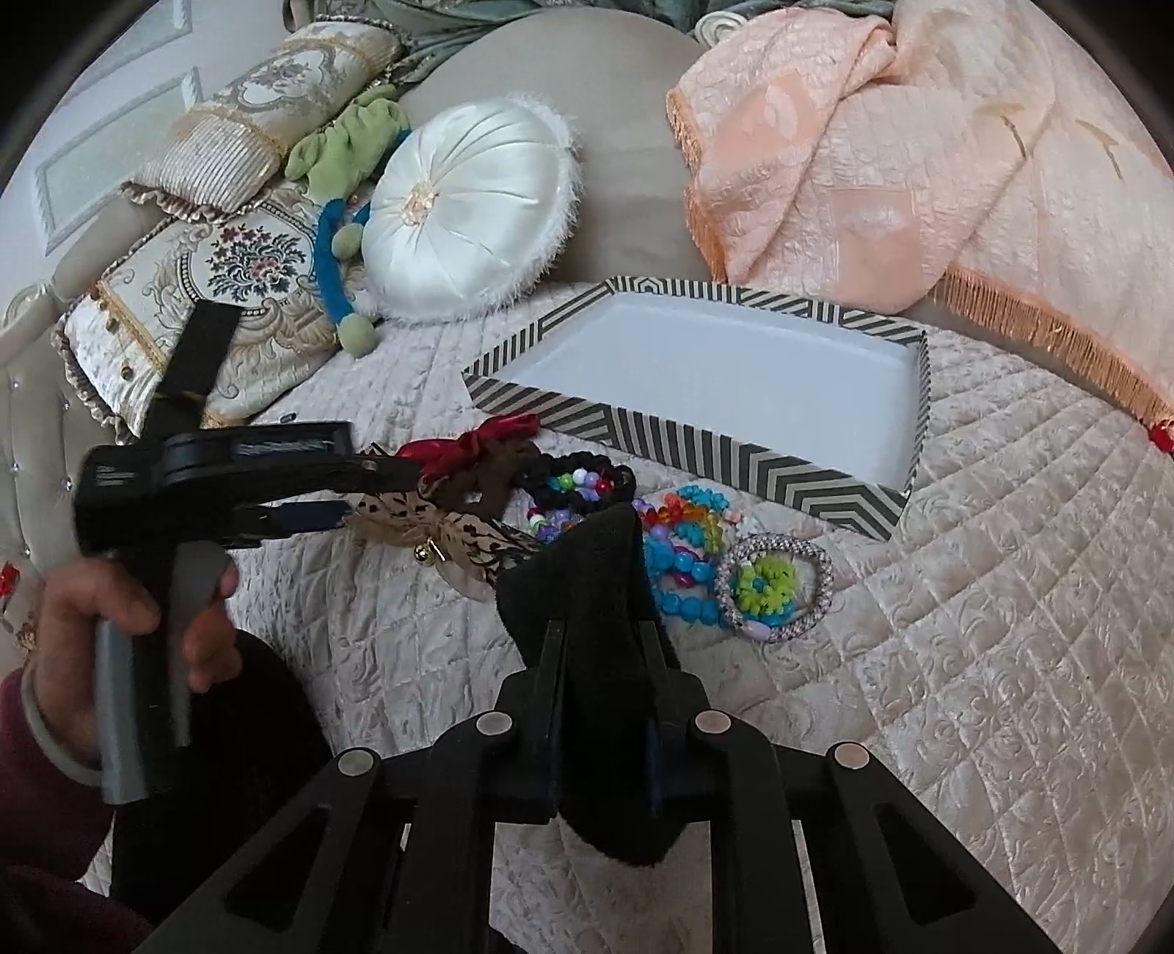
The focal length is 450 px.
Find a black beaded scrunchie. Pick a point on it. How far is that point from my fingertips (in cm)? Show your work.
Where the fingertips would meet: at (594, 645), depth ≈ 12.9 cm
Black beaded scrunchie: at (536, 475), depth ≈ 26.4 cm
Forward = object depth - fingertip depth = 26.4 - 12.9 = 13.5 cm
Right of the fingertips ≈ -3.3 cm
Down from the fingertips ≈ -6.3 cm
Distance = √(forward² + right² + down²) = √(13.5² + (-3.3)² + (-6.3)²) = 15.3 cm
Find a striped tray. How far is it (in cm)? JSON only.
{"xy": [870, 508], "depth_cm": 19.6}
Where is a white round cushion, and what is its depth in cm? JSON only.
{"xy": [475, 200], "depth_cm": 45.6}
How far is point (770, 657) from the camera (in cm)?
17.7
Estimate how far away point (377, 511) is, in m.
0.255
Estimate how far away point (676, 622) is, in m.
0.198
